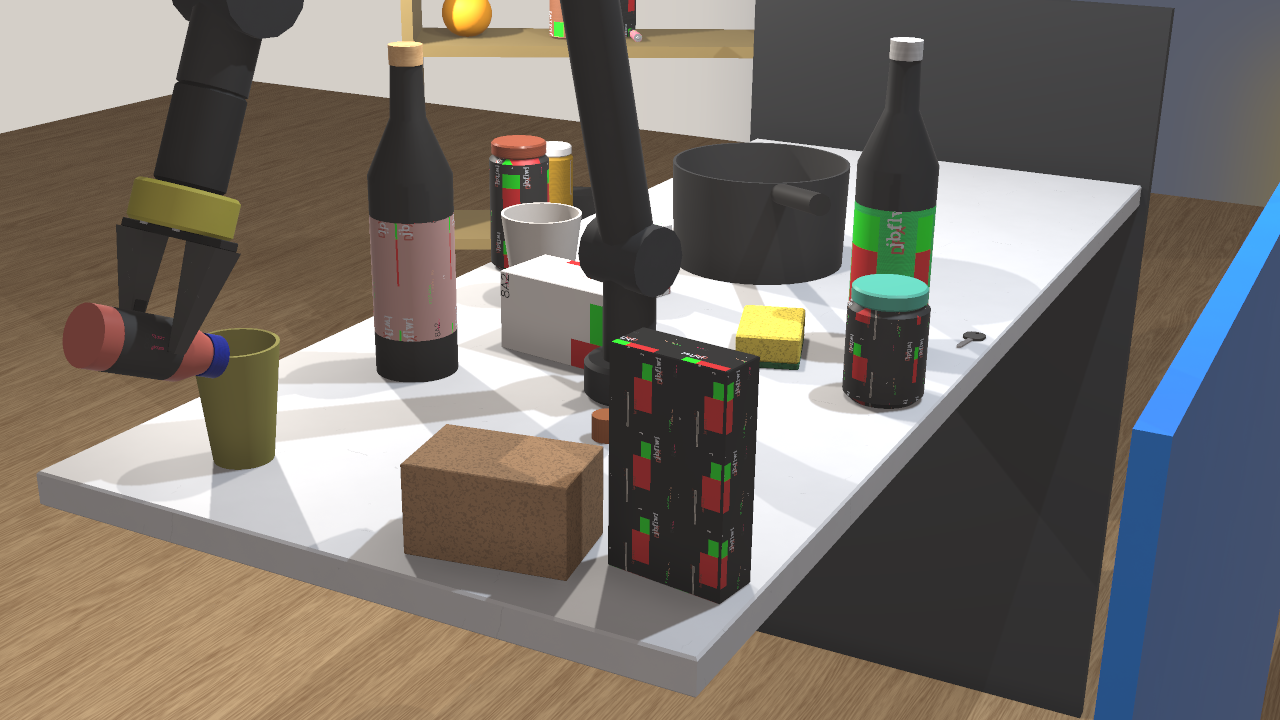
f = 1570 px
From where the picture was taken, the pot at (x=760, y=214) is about 5.6 ft away.
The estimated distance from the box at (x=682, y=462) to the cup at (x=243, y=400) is 1.3 ft.
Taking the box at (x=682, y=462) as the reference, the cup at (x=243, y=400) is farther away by 0.6 ft.
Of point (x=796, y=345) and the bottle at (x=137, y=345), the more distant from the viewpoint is point (x=796, y=345).
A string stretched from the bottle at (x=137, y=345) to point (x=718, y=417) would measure 1.2 ft.
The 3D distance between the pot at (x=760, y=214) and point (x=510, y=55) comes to 3.1 ft.
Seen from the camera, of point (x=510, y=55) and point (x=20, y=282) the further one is point (x=20, y=282).
